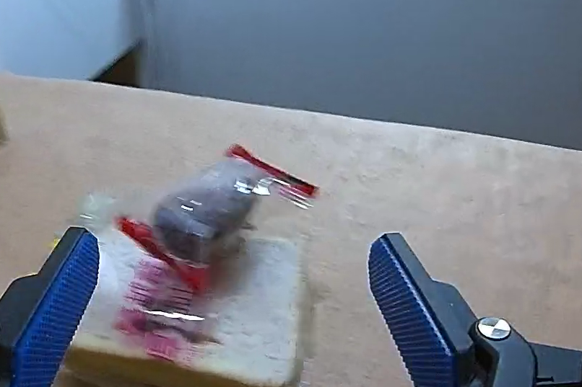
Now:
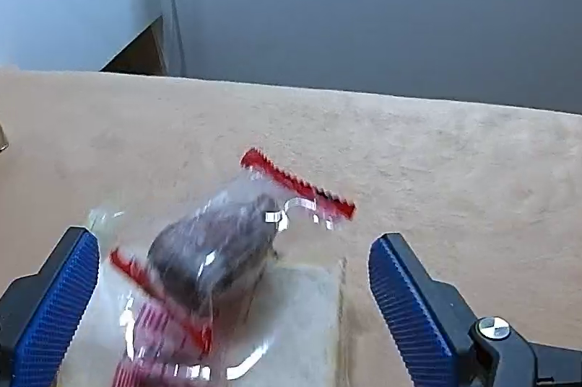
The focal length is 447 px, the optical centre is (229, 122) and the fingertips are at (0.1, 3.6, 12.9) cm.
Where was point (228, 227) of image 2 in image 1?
[218, 195]
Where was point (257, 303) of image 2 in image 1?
[236, 263]
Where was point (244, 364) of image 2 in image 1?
[224, 310]
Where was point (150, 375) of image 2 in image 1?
[146, 317]
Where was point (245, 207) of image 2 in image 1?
[231, 183]
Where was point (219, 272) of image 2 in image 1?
[210, 228]
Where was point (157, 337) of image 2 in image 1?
[154, 284]
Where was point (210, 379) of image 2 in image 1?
[197, 320]
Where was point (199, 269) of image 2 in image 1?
[194, 226]
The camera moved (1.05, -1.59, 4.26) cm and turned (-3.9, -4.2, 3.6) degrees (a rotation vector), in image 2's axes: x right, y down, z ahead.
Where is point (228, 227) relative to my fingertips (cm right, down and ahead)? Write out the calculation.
In image 1: (218, 195)
Lens distortion: small
With the camera's turn undone = (218, 195) rotated by (3.9, 4.2, -3.6) degrees = (254, 164)
Shift in y = 164 − 227 = -63 px
Pixels from centre = 164 − 122 = 42 px
Depth = (focal length × move down − pixels from centre × move ahead) ÷ shift = (447 × (-1.59) − 42 × 4.26) ÷ (-63) = (-710.73 − 178.92) ÷ (-63) = -889.65 ÷ (-63) = 14.1 cm
Right of the camera = (x − centre x) × depth ÷ focal length = (228 − 229) × 14.1 ÷ 447 = 0.0 cm
Down from the camera = (y − centre y) × depth ÷ focal length = (227 − 122) × 14.1 ÷ 447 = 3.3 cm
Offset = (right, down, depth) − fingertips = (0.0, 3.3, 14.1) − (0.1, 3.6, 12.9) = (-0.1, -0.3, 1.2) cm
Between the fingers? maybe
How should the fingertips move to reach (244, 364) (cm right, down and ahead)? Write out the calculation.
In image 1: (224, 310)
Lens distortion: too large to triangulate
Depth ≈ 13.2 cm
Right of the camera ≈ 0.5 cm
Down from the camera ≈ 8.0 cm
Offset = (right, down, depth) − fingertips = (0.5, 8.0, 13.2) − (0.1, 3.6, 12.9) = (0.4, 4.4, 0.3) cm
Between the fingers? no
